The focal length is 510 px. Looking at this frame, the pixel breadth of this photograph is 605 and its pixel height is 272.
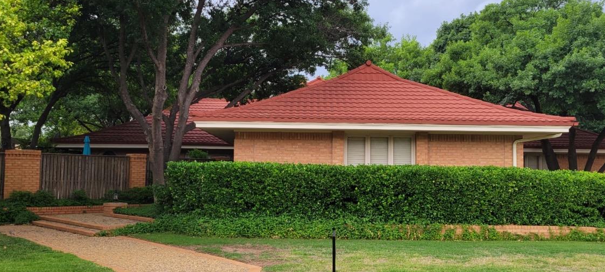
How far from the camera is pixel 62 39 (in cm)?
1274

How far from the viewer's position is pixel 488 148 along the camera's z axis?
43.8 feet

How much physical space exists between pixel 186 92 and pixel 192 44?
1543mm

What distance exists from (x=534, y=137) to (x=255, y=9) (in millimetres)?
9436

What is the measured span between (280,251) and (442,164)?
19.2ft

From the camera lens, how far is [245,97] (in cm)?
2049

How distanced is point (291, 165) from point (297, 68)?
7.48 meters

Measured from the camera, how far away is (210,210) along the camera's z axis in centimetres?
1205

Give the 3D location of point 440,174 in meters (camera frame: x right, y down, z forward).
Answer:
(3.17, 0.88, 11.46)

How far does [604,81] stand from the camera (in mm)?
15251

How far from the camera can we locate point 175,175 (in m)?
12.4

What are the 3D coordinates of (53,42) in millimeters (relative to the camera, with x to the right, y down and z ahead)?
(-6940, -2625, 14677)

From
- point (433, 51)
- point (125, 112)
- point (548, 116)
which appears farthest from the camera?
point (125, 112)

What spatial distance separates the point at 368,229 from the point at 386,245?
133 cm

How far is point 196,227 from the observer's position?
11781 millimetres

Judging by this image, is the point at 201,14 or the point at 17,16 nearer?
the point at 17,16

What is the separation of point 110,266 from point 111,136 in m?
15.4

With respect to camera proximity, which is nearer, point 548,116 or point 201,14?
point 548,116

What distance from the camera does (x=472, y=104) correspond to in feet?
45.1

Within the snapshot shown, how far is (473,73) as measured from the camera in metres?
19.6

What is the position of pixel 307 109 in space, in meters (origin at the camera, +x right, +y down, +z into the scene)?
(0.14, -0.71, 13.47)

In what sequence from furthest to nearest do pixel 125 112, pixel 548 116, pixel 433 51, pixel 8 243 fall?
pixel 125 112 → pixel 433 51 → pixel 548 116 → pixel 8 243

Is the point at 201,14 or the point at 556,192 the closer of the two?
the point at 556,192
